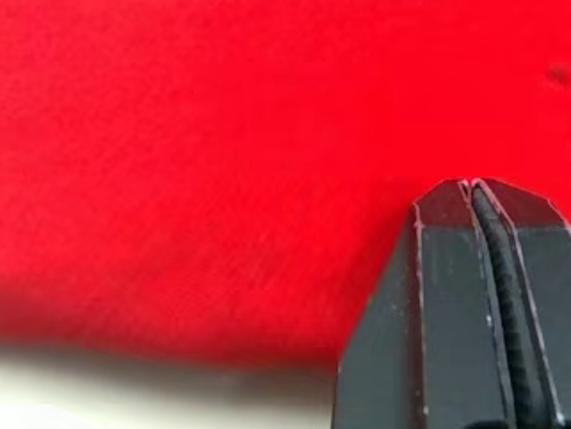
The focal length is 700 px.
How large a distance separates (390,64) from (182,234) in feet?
0.144

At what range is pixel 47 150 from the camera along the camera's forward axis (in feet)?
0.373

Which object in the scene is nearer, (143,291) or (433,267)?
(433,267)

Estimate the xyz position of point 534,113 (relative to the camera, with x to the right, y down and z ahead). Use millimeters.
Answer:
(40, -16, 108)

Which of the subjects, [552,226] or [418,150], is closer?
[552,226]

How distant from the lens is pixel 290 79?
11.6cm

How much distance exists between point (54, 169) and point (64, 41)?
0.089ft

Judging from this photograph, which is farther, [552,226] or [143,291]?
[143,291]

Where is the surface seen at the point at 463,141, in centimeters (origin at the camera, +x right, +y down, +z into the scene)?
(2.8, -1.1, 10.6)

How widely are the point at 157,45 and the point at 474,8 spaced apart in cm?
5.6

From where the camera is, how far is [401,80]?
0.372ft

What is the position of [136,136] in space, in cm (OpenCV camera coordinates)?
(-2.3, -1.2, 11.2)

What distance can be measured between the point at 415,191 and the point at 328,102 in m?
0.022

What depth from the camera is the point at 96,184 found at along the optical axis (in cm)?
10.9

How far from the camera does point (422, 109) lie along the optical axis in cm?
11.0

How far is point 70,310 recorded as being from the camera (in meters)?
0.100

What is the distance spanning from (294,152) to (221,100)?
1.6 cm

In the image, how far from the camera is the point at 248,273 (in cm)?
9.8

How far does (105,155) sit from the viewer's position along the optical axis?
4.38 inches

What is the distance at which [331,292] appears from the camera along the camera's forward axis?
9.5 cm
